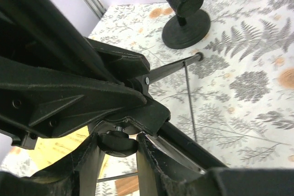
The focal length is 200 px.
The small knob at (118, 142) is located 1.8 centimetres from the end effector's fingertips.
